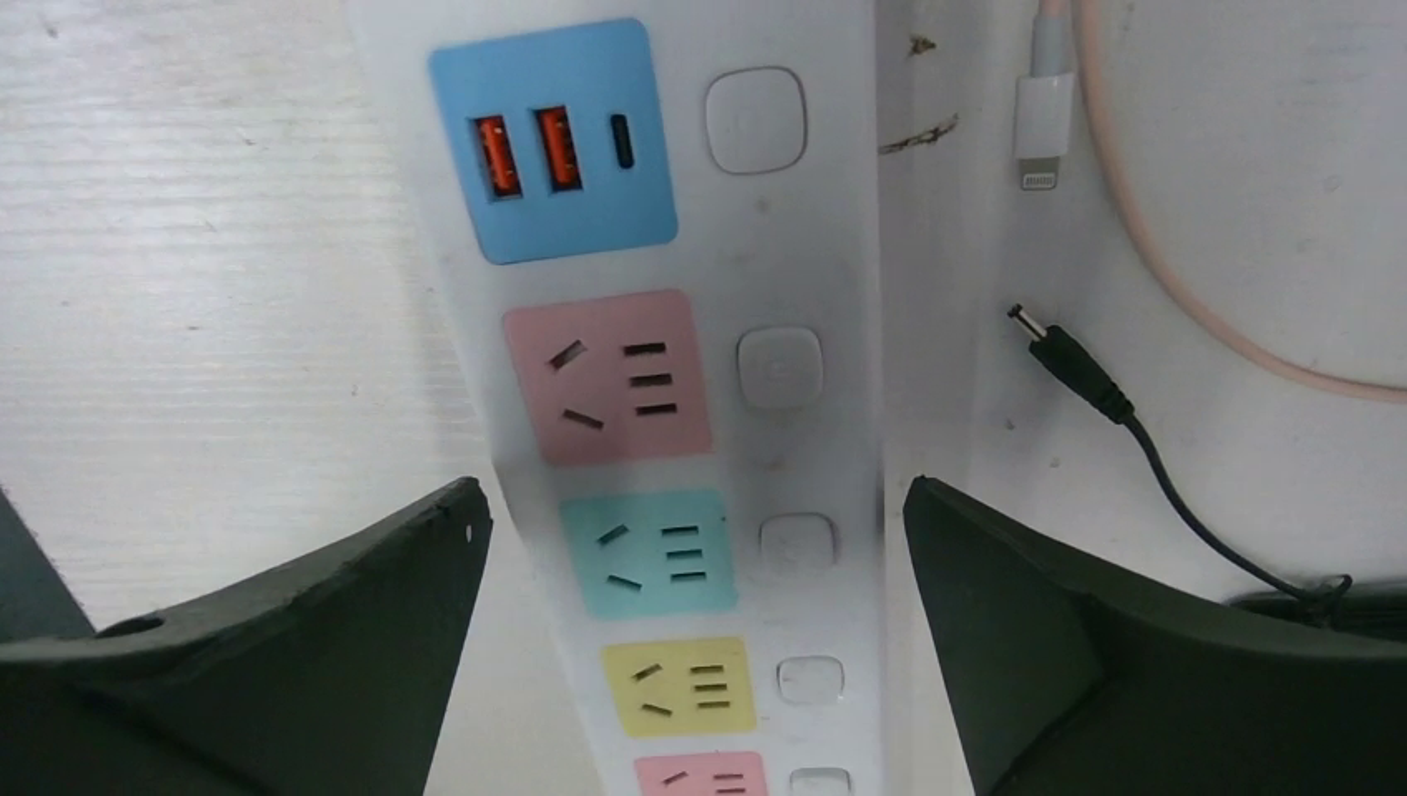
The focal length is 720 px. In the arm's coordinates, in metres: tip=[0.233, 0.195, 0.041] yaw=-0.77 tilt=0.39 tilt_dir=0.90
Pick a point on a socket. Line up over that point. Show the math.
Socket: at (681, 684)
Spot straight below the gripper: (698, 490)
Gap right in the image ≈ -0.005 m
Gap up in the image ≈ -0.047 m
Image right, in the arm's axes = (cos(yaw), sin(yaw)) = (cos(-0.77), sin(-0.77)) = (0.718, -0.696)
Image up, in the arm's axes = (-sin(yaw), cos(yaw)) = (0.696, 0.718)
Move = gap right × image right + gap up × image up = -0.005 × (0.718, -0.696) + (-0.047) × (0.696, 0.718) = (-0.036, -0.030) m
New position = tip + move = (0.233, 0.195) + (-0.036, -0.030) = (0.197, 0.165) m
Distance to move = √((-0.036)² + (-0.030)²) = 0.047 m
Already lined up (within 0.02 m)? 0.047 ≥ 0.02, so no
